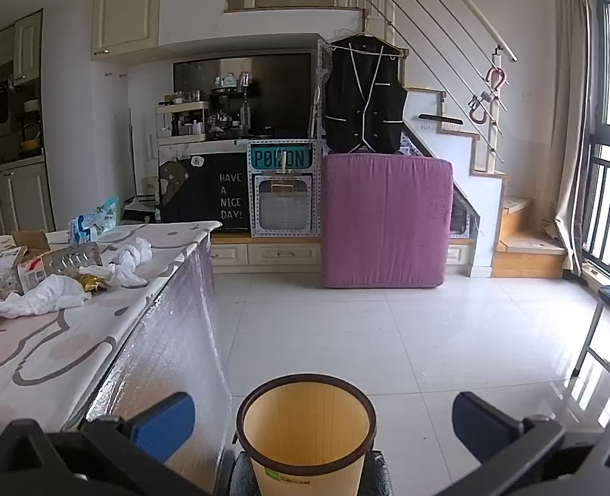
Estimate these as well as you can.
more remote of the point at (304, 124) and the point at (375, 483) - the point at (304, 124)
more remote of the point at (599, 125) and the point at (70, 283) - the point at (599, 125)
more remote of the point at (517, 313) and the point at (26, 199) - the point at (26, 199)
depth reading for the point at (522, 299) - 2.1 m
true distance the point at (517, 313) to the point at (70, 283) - 2.1 m
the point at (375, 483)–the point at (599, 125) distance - 2.8 m
